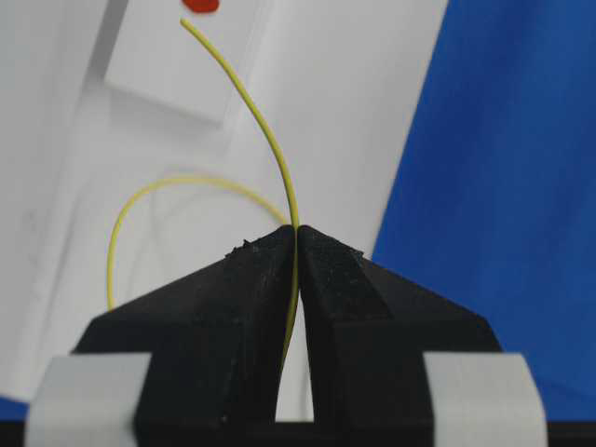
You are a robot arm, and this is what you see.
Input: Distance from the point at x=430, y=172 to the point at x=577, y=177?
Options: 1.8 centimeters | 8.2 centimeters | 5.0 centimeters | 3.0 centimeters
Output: 8.2 centimeters
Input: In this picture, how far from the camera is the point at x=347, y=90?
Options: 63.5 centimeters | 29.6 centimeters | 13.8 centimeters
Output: 29.6 centimeters
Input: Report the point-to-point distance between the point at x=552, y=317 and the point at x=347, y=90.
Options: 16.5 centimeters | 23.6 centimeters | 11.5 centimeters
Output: 16.5 centimeters
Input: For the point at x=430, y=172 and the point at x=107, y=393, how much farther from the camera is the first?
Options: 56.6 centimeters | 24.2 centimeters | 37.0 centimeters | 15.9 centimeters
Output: 24.2 centimeters
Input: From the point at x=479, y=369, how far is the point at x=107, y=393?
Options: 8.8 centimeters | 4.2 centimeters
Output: 4.2 centimeters
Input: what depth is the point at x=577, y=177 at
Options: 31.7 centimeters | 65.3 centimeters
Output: 31.7 centimeters
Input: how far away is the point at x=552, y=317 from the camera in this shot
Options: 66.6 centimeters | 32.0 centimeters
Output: 32.0 centimeters
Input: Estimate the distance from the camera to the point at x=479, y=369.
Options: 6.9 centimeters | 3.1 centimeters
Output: 6.9 centimeters
